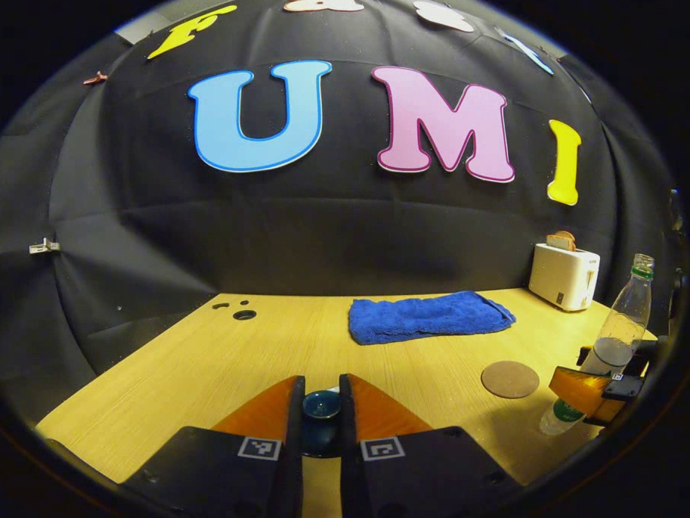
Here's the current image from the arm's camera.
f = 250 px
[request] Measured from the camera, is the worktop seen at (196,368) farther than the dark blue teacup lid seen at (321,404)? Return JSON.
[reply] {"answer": true}
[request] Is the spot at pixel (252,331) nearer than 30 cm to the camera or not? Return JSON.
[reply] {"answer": false}
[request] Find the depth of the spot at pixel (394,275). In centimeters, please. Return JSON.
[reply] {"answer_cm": 58.6}
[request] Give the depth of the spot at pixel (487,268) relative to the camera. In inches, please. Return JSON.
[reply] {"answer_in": 22.5}
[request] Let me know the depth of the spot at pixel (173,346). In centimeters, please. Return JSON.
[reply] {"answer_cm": 34.9}
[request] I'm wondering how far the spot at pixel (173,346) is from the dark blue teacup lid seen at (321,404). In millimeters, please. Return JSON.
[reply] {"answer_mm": 407}
